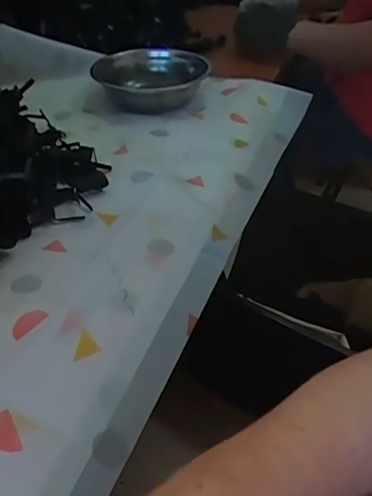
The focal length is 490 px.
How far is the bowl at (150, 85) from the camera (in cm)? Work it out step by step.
Opposite edges: (90, 71), (210, 71)
Physical span ~ 21.9 cm
Apparent span = 210 - 90 = 120 px
Distance from the camera = focal length * physical span / apparent span = 490 * 21.9 / 120 = 89.4 cm
